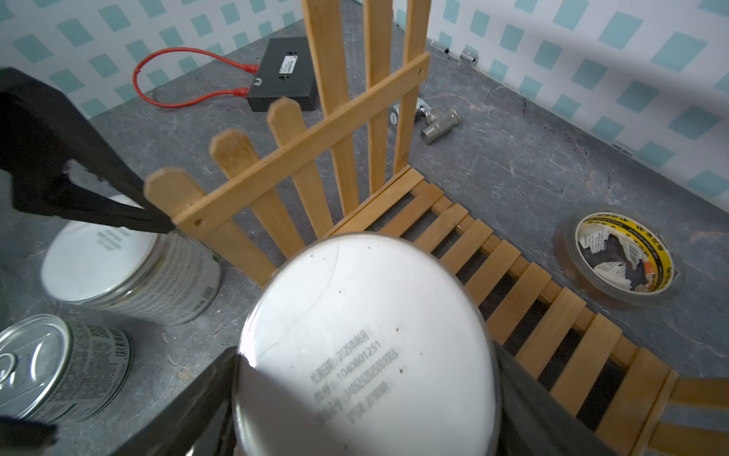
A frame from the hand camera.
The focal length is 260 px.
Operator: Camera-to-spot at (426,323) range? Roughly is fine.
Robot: The spot at (426,323) sits about 9 cm away.
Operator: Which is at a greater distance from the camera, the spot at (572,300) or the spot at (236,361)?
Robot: That's the spot at (572,300).
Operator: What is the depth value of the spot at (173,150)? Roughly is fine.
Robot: 38 cm from the camera.
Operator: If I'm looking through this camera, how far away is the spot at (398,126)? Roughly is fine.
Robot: It's about 24 cm away.
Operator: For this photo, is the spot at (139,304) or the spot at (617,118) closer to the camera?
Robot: The nearer one is the spot at (139,304).
